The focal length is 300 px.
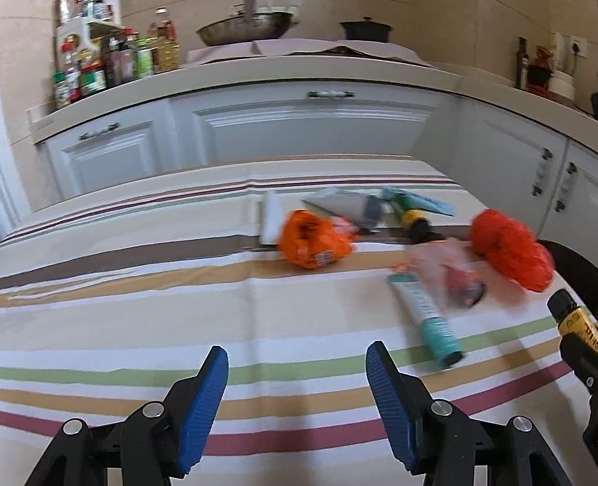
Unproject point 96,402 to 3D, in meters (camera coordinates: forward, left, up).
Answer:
(0.123, 0.121, -0.090)

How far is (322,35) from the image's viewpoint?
102.3 centimetres

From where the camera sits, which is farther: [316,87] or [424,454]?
[316,87]

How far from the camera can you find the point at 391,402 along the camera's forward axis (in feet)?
0.262

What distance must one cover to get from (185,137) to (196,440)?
2.411ft

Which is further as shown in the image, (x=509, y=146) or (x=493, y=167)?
(x=493, y=167)

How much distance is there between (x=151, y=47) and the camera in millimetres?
717

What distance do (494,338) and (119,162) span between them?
0.822 meters

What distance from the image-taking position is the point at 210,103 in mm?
636

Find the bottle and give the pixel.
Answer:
(580, 323)

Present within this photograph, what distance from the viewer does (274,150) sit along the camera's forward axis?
740mm

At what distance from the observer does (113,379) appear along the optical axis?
138 mm

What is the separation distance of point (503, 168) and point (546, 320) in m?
0.622

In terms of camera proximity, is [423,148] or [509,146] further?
[423,148]

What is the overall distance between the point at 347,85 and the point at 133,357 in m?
0.735

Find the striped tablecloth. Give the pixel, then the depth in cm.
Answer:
[101, 302], 19.5 cm

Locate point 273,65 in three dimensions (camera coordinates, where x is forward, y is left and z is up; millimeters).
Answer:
(603, 57, 422)

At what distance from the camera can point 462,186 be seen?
2.633 feet

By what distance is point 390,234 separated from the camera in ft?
0.865
